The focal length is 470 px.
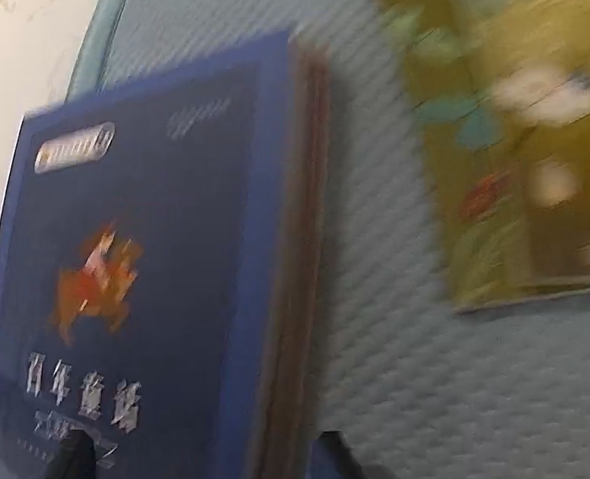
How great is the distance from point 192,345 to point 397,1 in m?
0.138

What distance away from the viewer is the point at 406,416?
122mm

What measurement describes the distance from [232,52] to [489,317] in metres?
0.126

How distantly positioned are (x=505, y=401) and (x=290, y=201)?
0.085 metres

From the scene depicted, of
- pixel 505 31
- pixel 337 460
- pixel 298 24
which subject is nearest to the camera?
pixel 337 460

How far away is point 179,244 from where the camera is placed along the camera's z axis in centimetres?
15.7

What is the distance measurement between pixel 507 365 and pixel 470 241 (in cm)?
3.5

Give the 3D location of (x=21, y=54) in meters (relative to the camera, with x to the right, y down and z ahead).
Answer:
(-0.202, -0.156, 0.308)

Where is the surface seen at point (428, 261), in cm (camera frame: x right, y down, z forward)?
(3.8, 0.5, 13.1)

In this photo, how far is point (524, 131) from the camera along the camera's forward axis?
123 millimetres

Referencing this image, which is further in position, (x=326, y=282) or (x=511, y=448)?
(x=326, y=282)

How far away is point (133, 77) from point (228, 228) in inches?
3.70

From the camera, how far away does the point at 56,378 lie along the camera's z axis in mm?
171

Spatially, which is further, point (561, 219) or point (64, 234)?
point (64, 234)

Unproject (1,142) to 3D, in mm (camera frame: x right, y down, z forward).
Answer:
(-203, -77, 286)

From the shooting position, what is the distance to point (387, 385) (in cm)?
12.7

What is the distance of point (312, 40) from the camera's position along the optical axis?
16.6cm

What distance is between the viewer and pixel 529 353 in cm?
11.2

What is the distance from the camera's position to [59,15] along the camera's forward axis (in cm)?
28.9

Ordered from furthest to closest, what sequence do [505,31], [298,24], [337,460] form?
[298,24] → [505,31] → [337,460]

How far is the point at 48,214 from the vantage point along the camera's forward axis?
19.7 centimetres

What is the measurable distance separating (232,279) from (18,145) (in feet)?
0.556

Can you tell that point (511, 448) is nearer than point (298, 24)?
Yes
